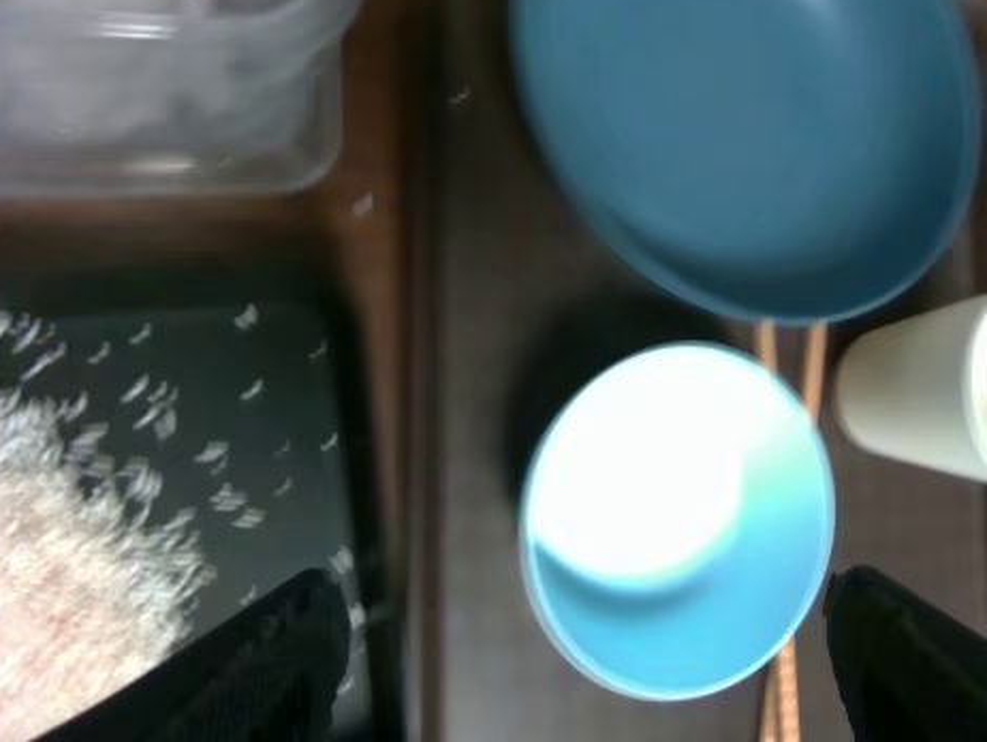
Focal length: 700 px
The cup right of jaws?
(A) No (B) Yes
(B) Yes
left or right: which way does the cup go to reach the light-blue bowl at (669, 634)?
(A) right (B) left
(B) left
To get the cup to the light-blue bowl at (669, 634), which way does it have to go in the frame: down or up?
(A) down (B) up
(A) down
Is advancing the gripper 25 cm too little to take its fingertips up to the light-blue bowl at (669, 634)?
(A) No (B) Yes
(A) No
